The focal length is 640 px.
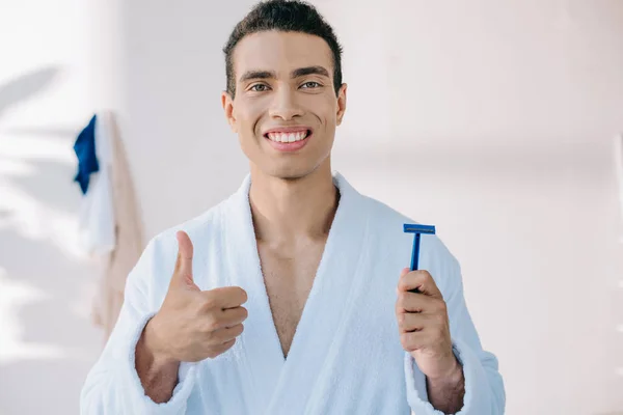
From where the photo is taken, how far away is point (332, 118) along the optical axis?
1.25 meters

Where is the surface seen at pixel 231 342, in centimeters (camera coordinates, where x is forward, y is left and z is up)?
(100, 13, -21)

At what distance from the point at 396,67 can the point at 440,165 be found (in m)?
0.47

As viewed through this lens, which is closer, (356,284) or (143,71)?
(356,284)

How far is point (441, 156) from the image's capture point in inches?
111

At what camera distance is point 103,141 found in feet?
8.84

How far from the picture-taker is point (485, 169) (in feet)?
9.28

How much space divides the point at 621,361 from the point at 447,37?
64.7 inches

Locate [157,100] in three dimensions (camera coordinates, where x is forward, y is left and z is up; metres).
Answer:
(2.77, 0.66, 0.46)

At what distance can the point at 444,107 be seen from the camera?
2799 millimetres

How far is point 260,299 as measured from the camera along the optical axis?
118 centimetres

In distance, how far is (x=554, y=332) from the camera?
2850 mm

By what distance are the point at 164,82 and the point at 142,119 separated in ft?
0.61

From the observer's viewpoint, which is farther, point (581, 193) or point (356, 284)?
point (581, 193)

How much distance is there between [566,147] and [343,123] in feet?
3.30

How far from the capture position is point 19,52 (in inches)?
108

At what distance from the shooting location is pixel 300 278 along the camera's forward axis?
1.26m

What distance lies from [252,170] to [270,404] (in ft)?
1.50

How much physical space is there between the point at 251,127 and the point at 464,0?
192 centimetres

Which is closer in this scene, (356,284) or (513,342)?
(356,284)

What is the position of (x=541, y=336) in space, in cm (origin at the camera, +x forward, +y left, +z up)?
(284, -101, -57)
